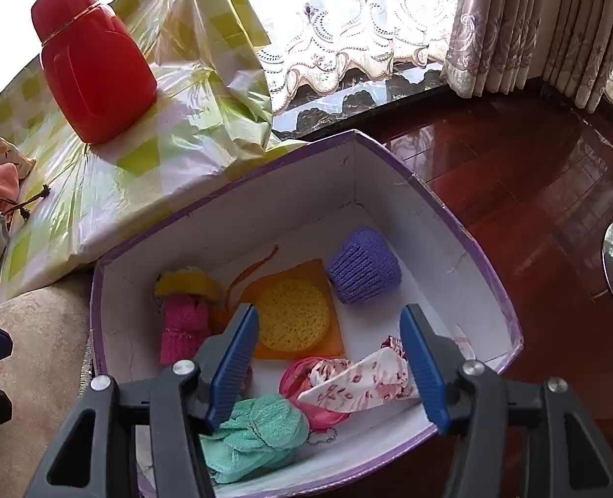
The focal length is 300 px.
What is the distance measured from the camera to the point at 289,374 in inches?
10.55

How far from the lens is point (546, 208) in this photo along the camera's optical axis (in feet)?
2.728

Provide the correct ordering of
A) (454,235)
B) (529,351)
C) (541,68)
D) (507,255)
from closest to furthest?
(454,235) → (529,351) → (507,255) → (541,68)

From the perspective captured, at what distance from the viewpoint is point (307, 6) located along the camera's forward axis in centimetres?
66.8

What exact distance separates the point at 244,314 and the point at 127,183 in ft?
0.741

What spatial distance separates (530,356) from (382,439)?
776 mm

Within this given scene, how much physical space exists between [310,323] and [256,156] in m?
0.163

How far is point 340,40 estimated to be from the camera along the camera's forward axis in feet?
2.699

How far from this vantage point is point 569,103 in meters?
0.927

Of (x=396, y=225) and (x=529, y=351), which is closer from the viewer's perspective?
(x=396, y=225)

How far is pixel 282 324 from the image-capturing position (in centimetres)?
29.2

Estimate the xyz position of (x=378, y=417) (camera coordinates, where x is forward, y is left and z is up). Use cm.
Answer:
(24.8, -6.4, -16.1)

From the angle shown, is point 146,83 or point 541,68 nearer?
point 146,83

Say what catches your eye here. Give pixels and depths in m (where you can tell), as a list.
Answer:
- purple knit cup (365, 266): 0.266 m
- red flask (91, 61)
- orange cloth (294, 313): 0.296 m
- floral cloth (365, 381): 0.225 m

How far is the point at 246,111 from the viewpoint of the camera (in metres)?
0.264

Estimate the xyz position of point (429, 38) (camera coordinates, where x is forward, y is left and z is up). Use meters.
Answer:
(0.887, -0.468, 0.820)

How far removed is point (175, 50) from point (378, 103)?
855mm

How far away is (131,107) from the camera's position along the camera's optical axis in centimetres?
29.3
